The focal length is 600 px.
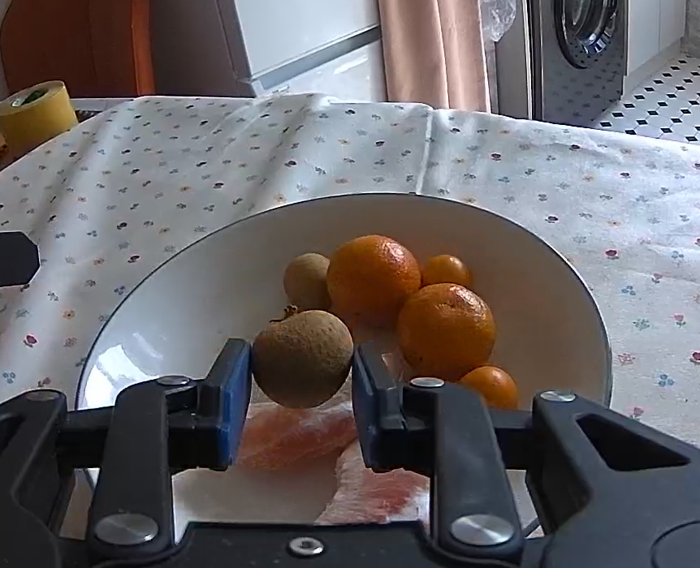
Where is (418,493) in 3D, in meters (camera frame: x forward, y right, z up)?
(0.171, 0.021, -0.062)

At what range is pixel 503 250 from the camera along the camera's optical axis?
0.878 feet

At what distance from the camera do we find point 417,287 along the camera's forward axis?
0.26 metres

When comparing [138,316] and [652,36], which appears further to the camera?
[652,36]

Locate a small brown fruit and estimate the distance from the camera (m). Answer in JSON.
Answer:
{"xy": [306, 281], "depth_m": 0.286}

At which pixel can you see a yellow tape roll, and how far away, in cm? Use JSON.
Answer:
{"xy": [36, 109], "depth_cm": 50.4}

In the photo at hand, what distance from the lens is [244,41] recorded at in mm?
975

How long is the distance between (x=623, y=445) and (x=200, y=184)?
1.253 ft

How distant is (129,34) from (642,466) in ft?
3.62

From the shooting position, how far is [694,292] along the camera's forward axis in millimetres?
270

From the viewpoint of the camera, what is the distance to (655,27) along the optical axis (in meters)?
1.99

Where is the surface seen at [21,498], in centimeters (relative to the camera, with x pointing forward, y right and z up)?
(6.2, -3.8, -2.7)

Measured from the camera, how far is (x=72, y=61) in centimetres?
108.3

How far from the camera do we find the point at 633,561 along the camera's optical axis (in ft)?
0.17

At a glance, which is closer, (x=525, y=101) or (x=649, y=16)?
(x=525, y=101)

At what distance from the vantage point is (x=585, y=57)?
169.4cm

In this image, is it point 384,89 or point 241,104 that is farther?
point 384,89

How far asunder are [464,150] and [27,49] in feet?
3.69

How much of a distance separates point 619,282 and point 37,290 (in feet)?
1.06

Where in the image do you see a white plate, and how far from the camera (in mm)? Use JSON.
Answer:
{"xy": [191, 307], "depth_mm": 281}

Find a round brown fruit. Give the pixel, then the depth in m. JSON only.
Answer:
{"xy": [302, 358], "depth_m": 0.130}
